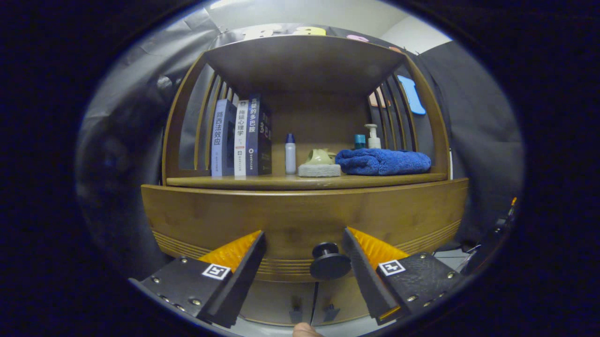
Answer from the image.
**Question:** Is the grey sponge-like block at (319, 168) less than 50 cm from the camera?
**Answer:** yes

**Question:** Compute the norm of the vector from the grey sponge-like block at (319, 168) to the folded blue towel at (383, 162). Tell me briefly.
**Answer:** Close to 11.4 cm.

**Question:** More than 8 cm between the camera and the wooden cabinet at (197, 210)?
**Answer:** yes

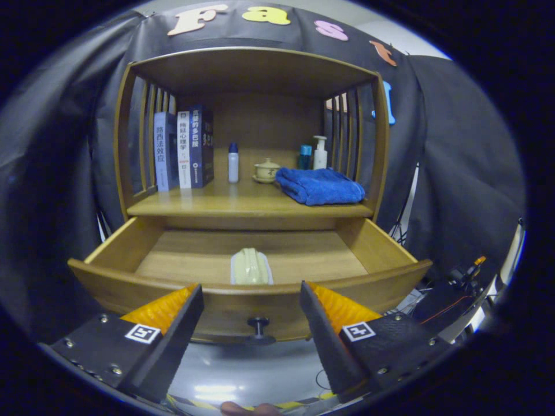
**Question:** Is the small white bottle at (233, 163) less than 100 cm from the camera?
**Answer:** yes

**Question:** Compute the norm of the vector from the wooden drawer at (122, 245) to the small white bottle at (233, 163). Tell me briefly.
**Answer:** Close to 41.7 cm.

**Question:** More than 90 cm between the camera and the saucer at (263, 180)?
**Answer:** no

